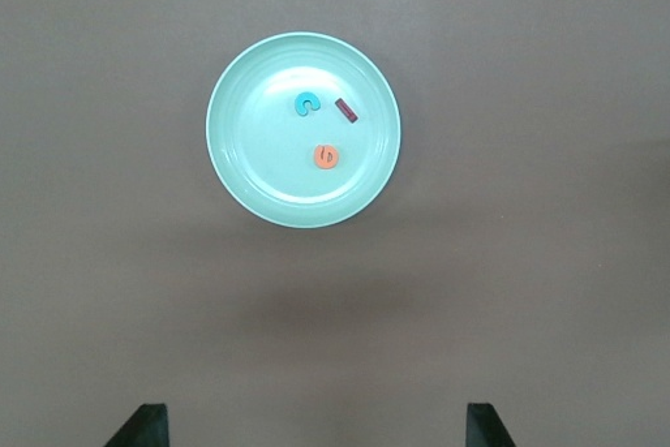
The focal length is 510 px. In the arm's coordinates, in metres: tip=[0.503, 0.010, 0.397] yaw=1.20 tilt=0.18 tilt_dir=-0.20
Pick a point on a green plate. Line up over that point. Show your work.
Green plate: at (256, 173)
Going straight down, the gripper lands at: (329, 186)
Error right in the picture ~ -0.077 m
Error up in the picture ~ 0.015 m
Picture right, in the arm's axes = (cos(yaw), sin(yaw)) = (cos(1.20), sin(1.20)) = (0.362, 0.932)
Picture up, in the arm's axes = (-sin(yaw), cos(yaw)) = (-0.932, 0.362)
Move = error right * picture right + error up * picture up = -0.077 * (0.362, 0.932) + 0.015 * (-0.932, 0.362) = (-0.042, -0.066) m
Goal = tip + move = (0.503, 0.010) + (-0.042, -0.066) = (0.461, -0.056) m
Length of the move = sqrt((-0.042)**2 + (-0.066)**2) = 0.078 m
Lined up to begin with (within 0.02 m)? 0.078 >= 0.02, so no
